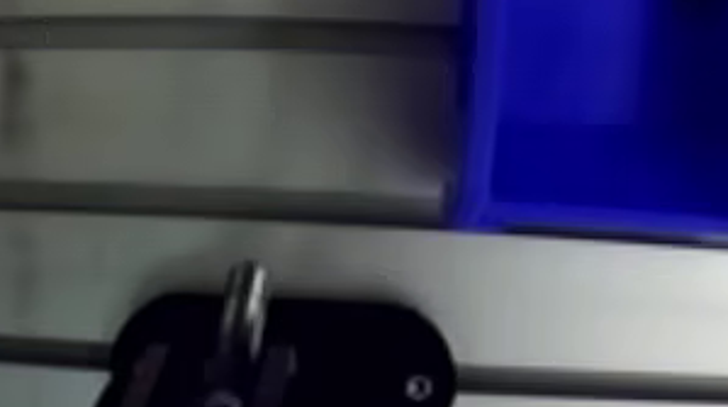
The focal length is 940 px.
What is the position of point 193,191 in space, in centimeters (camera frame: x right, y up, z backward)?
(-5.1, 0.4, -28.0)

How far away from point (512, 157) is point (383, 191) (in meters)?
0.041

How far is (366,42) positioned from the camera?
0.271m

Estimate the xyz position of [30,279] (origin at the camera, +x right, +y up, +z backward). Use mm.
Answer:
(-105, -22, -280)

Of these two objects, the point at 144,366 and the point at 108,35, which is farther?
the point at 108,35

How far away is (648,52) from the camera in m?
0.261

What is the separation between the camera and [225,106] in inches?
10.62

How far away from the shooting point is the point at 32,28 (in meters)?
0.273

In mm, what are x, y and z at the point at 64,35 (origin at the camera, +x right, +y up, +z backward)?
(-92, 53, -274)

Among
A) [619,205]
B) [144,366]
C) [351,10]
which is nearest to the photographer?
[144,366]

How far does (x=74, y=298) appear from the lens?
0.281 metres

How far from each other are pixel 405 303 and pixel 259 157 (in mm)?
61

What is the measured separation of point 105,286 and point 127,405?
0.447ft

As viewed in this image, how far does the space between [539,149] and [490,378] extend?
0.251ft

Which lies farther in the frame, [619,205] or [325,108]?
[325,108]

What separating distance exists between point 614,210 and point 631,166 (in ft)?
0.069

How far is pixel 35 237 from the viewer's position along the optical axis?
0.912 feet

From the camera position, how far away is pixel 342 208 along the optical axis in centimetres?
27.9

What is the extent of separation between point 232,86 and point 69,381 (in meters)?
0.108

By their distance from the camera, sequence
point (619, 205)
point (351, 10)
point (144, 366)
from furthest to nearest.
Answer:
point (351, 10)
point (619, 205)
point (144, 366)

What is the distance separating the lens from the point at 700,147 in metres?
0.261

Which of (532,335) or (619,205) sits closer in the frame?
(619,205)

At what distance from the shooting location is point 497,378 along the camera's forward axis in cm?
28.5
